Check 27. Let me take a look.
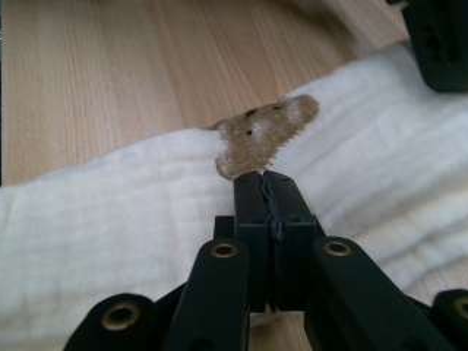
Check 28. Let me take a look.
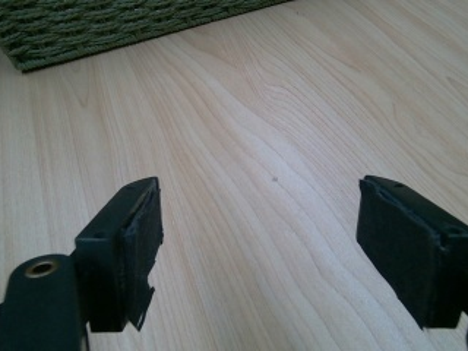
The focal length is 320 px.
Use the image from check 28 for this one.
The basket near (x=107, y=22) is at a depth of twenty-nine centimetres.
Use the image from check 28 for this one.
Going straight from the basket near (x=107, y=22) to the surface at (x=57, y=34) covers four centimetres.
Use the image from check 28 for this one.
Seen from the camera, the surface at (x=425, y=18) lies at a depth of thirty-two centimetres.
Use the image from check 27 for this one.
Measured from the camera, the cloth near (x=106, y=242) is nine centimetres away.
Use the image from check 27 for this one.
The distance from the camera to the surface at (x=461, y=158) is nine centimetres.
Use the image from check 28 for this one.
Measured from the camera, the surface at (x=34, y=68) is twenty-nine centimetres away.
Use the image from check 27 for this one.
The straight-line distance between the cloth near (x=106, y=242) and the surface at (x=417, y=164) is ten centimetres.
